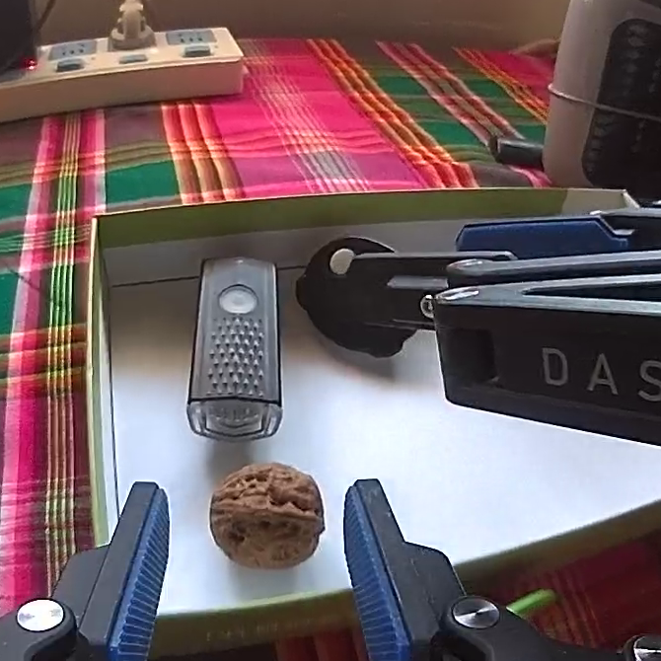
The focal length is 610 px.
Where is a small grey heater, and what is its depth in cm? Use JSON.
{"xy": [643, 85], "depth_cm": 24.2}
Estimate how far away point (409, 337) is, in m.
0.205
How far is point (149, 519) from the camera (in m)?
0.109
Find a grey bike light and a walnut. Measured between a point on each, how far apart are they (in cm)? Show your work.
Grey bike light: pixel (232, 354), depth ≈ 18.2 cm
Walnut: pixel (263, 524), depth ≈ 14.5 cm
Gap in the image plane ≈ 4.2 cm
Depth gap = 18.2 - 14.5 = 3.7 cm
Straight-line distance = sqrt(gap in the image plane^2 + depth gap^2) = sqrt(4.2^2 + 3.7^2) = 5.6 cm
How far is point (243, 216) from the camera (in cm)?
22.1
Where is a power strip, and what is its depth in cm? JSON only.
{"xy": [58, 85], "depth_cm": 34.1}
